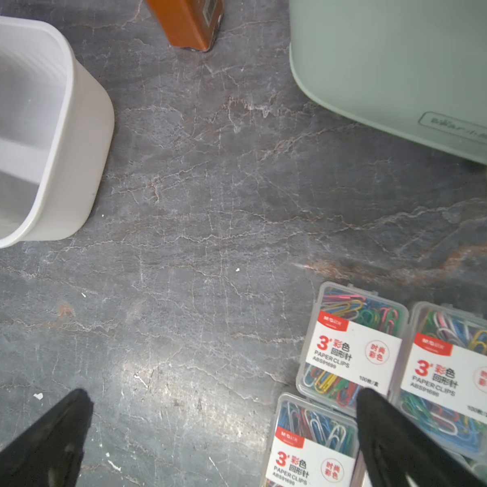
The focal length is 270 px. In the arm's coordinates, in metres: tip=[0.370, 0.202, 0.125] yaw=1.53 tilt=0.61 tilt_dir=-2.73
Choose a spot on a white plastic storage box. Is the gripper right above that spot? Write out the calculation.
White plastic storage box: at (0, 63)
Where the gripper would land: (270, 327)
Offset right in the picture ≈ -0.272 m
Offset up in the picture ≈ 0.234 m
Picture right, in the arm's axes = (cos(yaw), sin(yaw)) = (cos(1.53), sin(1.53)) = (0.041, 0.999)
Picture up, in the arm's axes = (-sin(yaw), cos(yaw)) = (-0.999, 0.041)
Move = offset right × picture right + offset up × picture up = -0.272 × (0.041, 0.999) + 0.234 × (-0.999, 0.041) = (-0.245, -0.262) m
Goal = tip + move = (0.370, 0.202) + (-0.245, -0.262) = (0.125, -0.060) m
Distance to move = √((-0.245)² + (-0.262)²) = 0.359 m
Lined up (within 0.02 m)? 0.359 ≥ 0.02, so no
